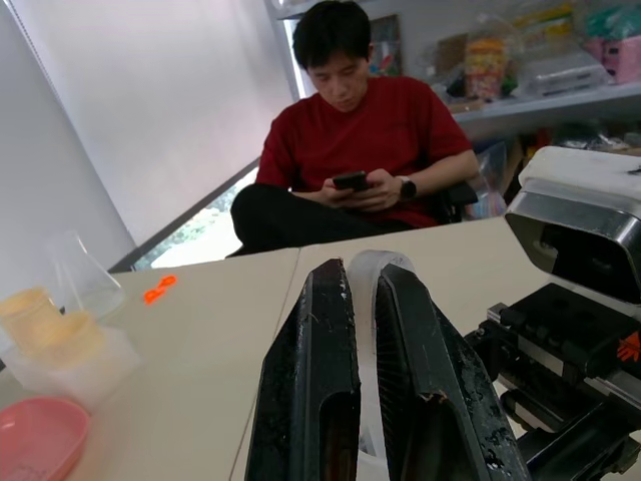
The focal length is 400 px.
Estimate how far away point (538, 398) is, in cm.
15.3
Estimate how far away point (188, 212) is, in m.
1.148
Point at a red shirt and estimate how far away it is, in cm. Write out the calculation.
Position in the image: (402, 129)
Opposite edges: (265, 148), (450, 116)
Size in pixels = sqrt((450 - 265)^2 + (148 - 116)^2) = 188 px
Real size: about 51.3 cm
Depth = focal length * real size / size in pixels = 400 * 51.3 / 188 = 109.1 cm
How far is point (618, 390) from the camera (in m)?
0.126
